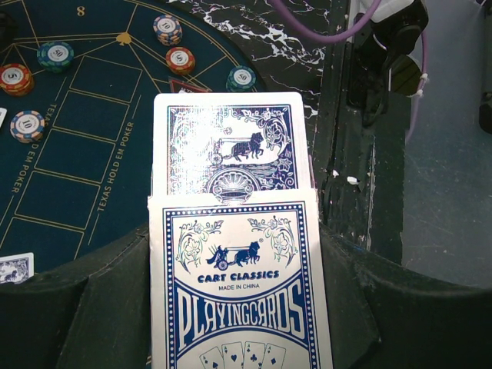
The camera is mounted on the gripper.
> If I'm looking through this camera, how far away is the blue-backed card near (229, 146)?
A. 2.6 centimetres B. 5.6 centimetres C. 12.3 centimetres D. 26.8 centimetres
C
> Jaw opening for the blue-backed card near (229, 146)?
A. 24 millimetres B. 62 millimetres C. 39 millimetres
B
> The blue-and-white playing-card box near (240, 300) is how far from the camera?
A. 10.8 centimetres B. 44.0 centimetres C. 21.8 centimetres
A
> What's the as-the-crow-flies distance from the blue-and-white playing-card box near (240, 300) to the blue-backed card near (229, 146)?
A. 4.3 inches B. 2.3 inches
B
